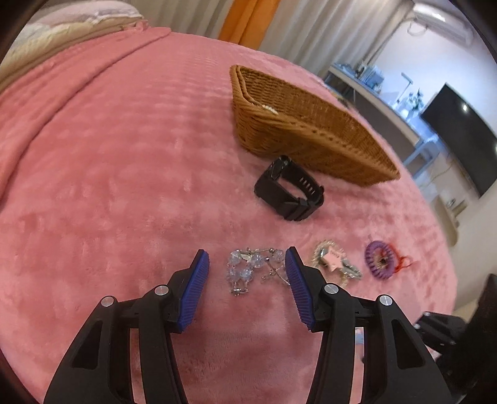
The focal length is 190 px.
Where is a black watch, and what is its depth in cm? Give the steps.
Location: (294, 208)
Edges: (265, 170), (314, 210)
Size in the image = √((314 - 265)² + (210 - 170)²) = 63 px
True size ≈ 5.6 cm
Distance = focal length · true size / size in the image = 190 · 5.6 / 63 = 16.9 cm
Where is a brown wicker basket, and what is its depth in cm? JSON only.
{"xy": [280, 118], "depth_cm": 15.3}
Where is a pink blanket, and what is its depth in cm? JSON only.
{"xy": [126, 170], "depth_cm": 13.7}
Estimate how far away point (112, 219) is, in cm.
11.0
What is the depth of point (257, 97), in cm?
28.1
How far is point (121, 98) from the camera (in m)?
0.19
